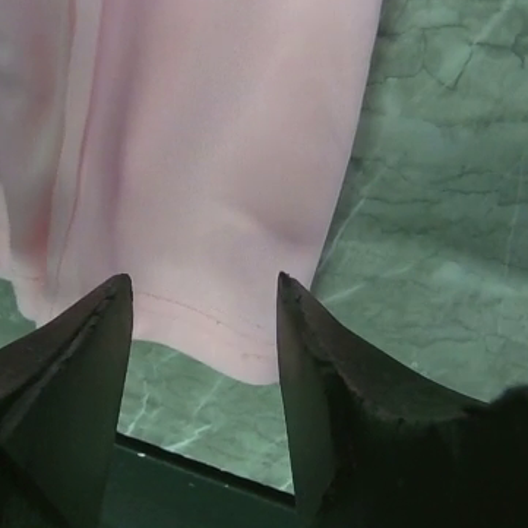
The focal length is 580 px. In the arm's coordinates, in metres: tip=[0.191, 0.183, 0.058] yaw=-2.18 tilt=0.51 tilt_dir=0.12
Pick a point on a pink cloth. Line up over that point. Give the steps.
Pink cloth: at (88, 75)
Going straight down, the gripper lands at: (250, 219)
Gap right in the picture ≈ -0.051 m
Gap up in the picture ≈ 0.042 m
Picture right, in the arm's axes = (cos(yaw), sin(yaw)) = (cos(-2.18), sin(-2.18)) = (-0.572, -0.820)
Picture up, in the arm's axes = (-sin(yaw), cos(yaw)) = (0.820, -0.572)
Move = gap right × picture right + gap up × picture up = -0.051 × (-0.572, -0.820) + 0.042 × (0.820, -0.572) = (0.064, 0.018) m
Target = tip + move = (0.191, 0.183) + (0.064, 0.018) = (0.255, 0.201) m
Length of the move = √(0.064² + 0.018²) = 0.066 m
Lined up before moving (within 0.02 m)? 0.066 ≥ 0.02, so no
